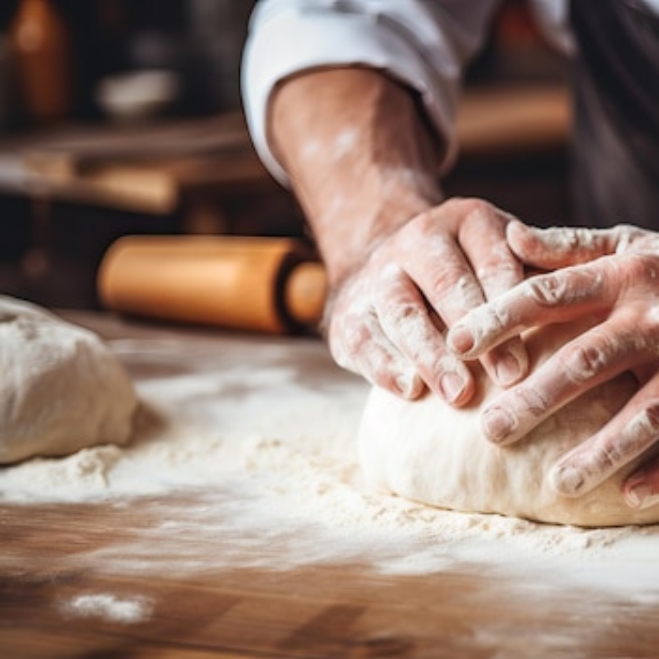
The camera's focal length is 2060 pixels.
In the real scene, the dough at [521, 468] and the rolling pin at [214, 282] are separated by 1.6 ft, point to point.
The estimated width of the rolling pin at [214, 282] is 0.2 ft.
Looking at the dough at [521, 468] and the rolling pin at [214, 282], the one further back is the rolling pin.
